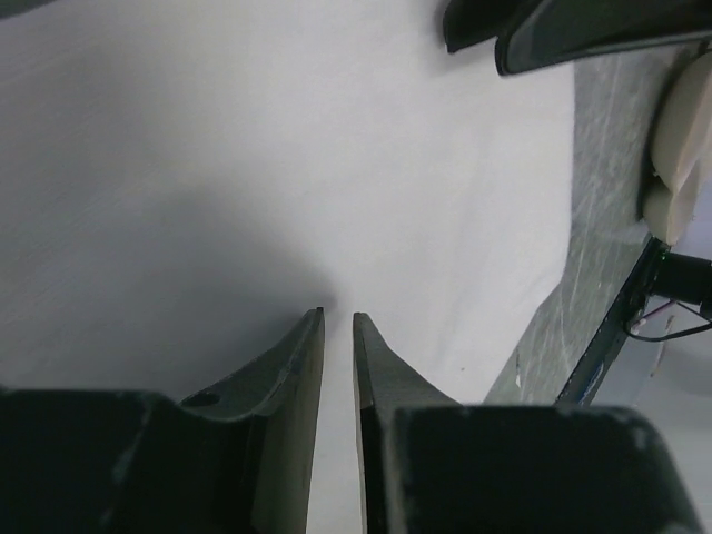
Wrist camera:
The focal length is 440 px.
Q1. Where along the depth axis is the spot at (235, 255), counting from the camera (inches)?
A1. 5.1 inches

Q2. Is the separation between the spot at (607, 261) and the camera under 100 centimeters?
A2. yes

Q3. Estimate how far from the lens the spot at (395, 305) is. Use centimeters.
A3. 19.4 centimeters

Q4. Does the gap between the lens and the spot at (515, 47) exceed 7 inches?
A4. no

